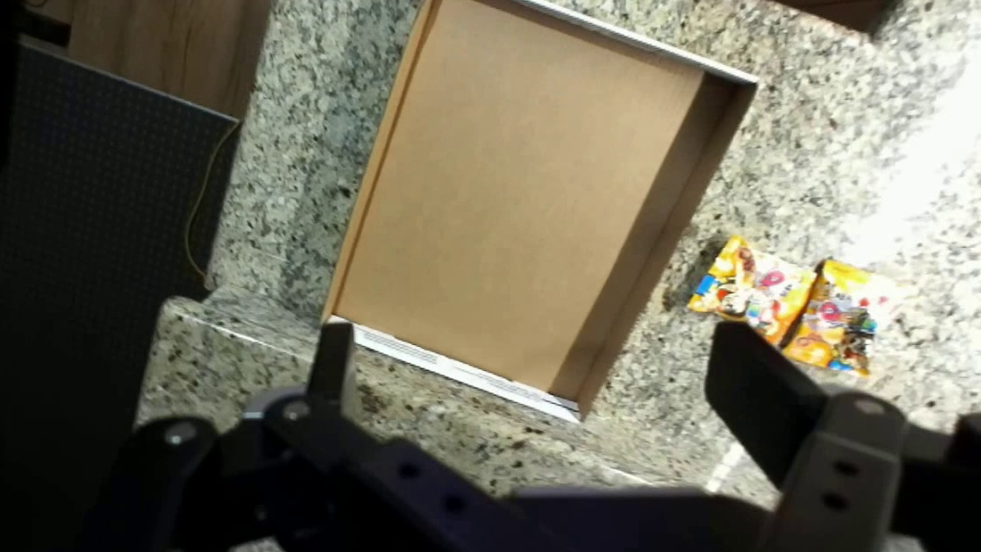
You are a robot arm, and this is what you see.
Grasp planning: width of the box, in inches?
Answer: I'd put it at 13.1 inches.
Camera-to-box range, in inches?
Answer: I'd estimate 26.7 inches.
